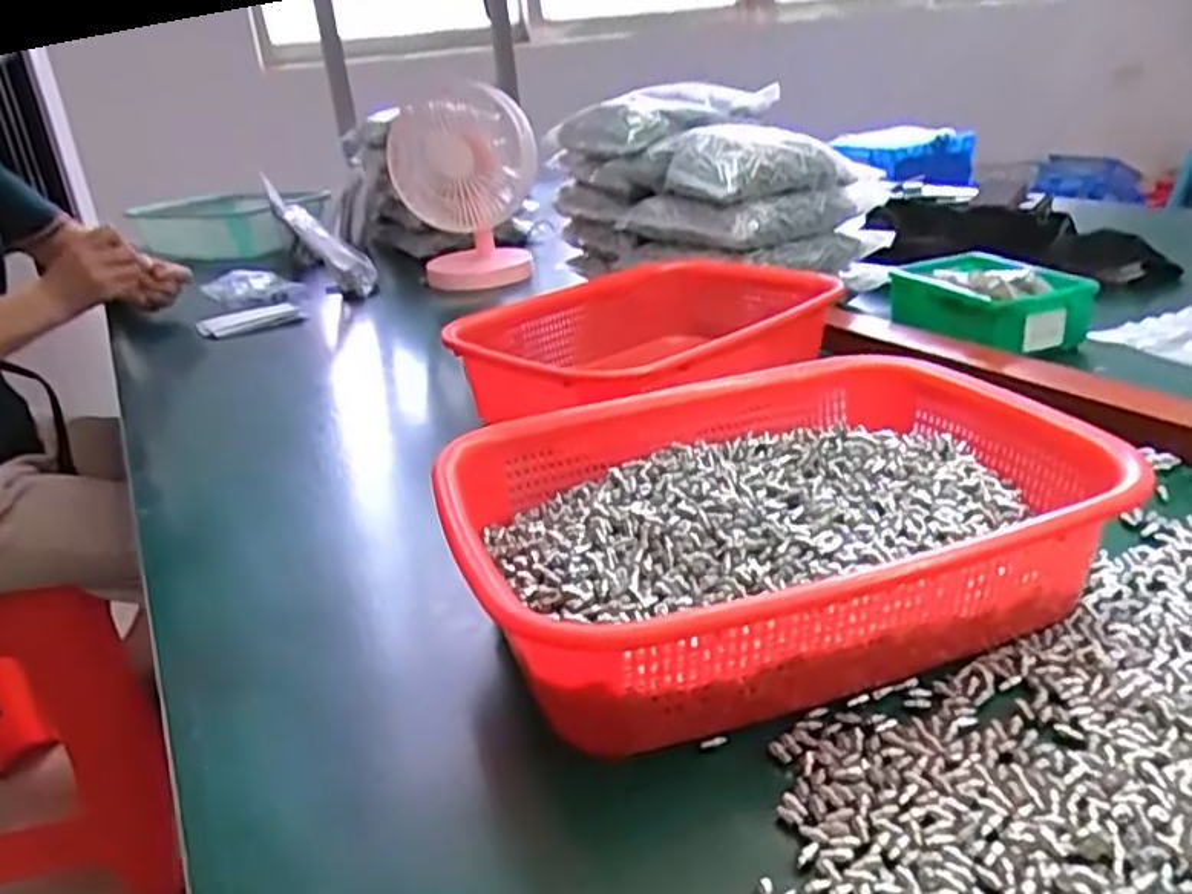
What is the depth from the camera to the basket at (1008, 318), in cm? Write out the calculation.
Opposite edges: (890, 275), (1091, 326)
Real span parallel to the image plane ≈ 17.5 cm
Apparent span = sqrt((1091 - 890)^2 + (326 - 275)^2) = 207 px
Focal length ≈ 860 px
Distance from the camera = focal length * real span / apparent span = 860 * 17.5 / 207 = 72.7 cm
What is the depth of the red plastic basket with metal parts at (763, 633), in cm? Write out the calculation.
Opposite edges: (479, 606), (1140, 458)
Real span parallel to the image plane ≈ 32.2 cm
Apparent span = sqrt((1140 - 479)^2 + (606 - 458)^2) = 677 px
Distance from the camera = focal length * real span / apparent span = 860 * 32.2 / 677 = 40.9 cm
